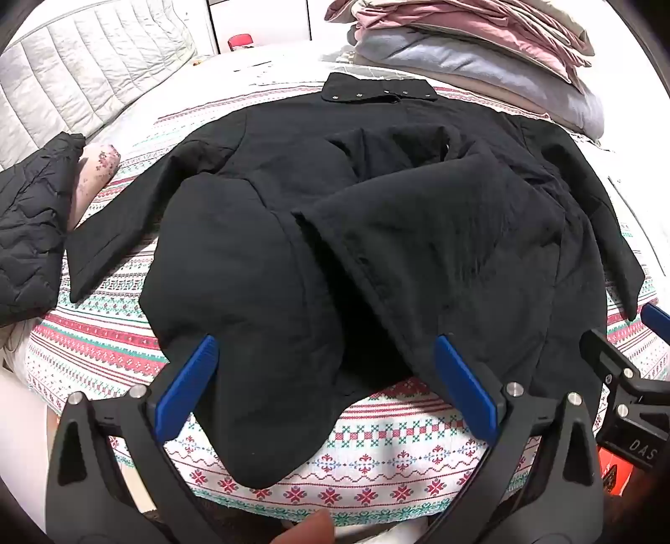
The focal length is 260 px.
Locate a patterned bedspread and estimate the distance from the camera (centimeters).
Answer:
[377,456], 14.8 centimeters

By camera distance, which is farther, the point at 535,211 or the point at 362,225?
the point at 535,211

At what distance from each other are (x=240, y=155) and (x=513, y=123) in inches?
20.21

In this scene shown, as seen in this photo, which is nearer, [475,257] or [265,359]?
[265,359]

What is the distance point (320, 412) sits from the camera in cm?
14.3

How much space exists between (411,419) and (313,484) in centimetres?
8.7

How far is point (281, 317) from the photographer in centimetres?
12.5

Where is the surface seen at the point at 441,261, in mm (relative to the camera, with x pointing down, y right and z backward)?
(-7, 77, -160)

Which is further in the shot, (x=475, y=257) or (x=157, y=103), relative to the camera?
(x=157, y=103)

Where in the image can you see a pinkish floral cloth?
(96, 168)

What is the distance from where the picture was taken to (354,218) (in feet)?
0.427

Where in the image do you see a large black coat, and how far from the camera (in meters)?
(335, 234), 0.128 meters

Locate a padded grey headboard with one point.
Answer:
[84, 71]

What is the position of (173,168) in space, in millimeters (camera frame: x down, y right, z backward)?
(-146, -215, -296)

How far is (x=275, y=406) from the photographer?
0.393ft

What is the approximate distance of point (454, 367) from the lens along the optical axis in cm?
8.2

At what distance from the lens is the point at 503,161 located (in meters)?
0.276

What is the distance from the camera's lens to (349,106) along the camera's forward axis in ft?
1.267

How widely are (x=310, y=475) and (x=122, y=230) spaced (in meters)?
0.363

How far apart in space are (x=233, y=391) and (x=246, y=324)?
33 mm

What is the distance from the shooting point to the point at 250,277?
118 mm
